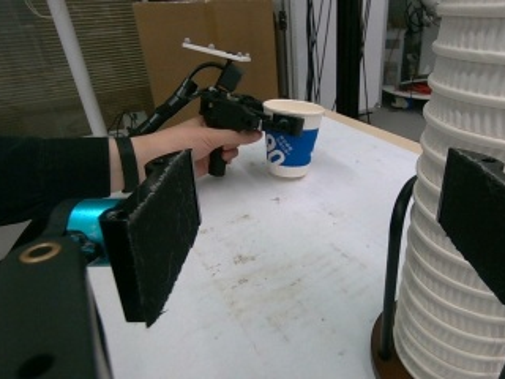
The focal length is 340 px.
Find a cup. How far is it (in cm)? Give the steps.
Pixel: (288, 147)
Opposite edges: (265, 138), (314, 138)
Size in the image = 314 - 265 = 49 px
Physical size ≈ 6.5 cm
Depth = focal length * physical size / size in the image = 340 * 6.5 / 49 = 45.1 cm
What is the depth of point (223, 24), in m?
1.864
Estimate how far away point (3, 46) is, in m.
1.978
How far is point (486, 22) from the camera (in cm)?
11.8
